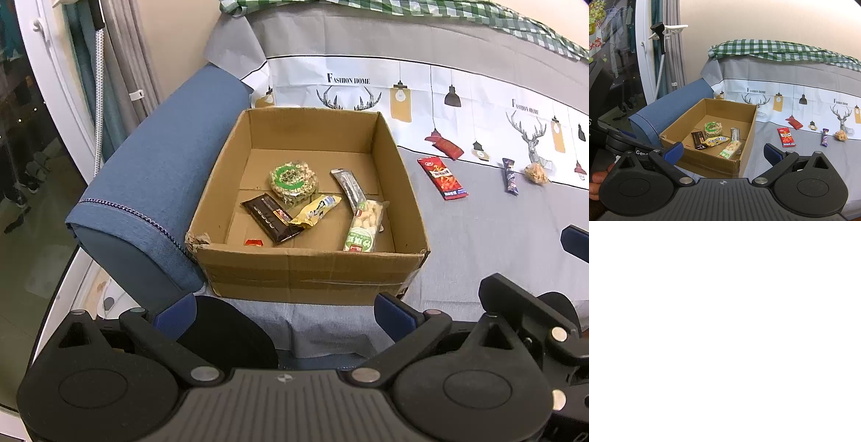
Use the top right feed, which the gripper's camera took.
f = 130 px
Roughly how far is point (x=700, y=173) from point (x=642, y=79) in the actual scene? Best guess: 110cm.
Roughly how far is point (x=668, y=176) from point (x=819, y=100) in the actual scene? Best guess: 85cm.
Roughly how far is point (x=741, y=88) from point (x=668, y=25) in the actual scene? Best guess: 87cm.
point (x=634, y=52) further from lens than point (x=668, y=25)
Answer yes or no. Yes.
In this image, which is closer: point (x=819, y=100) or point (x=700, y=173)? Point (x=700, y=173), by the look of it.
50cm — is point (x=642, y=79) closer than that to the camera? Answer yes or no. No.
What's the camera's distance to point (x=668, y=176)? Roughly 6cm from the viewpoint.
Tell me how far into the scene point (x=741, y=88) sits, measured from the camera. Approximately 83cm.
